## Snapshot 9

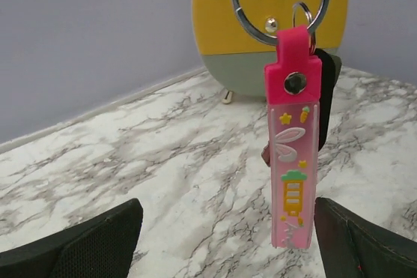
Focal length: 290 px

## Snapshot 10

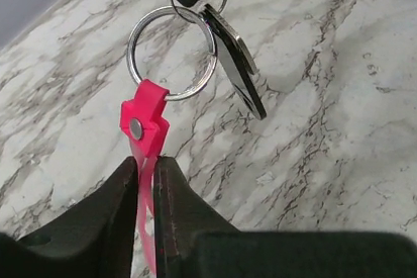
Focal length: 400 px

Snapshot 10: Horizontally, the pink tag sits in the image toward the left.
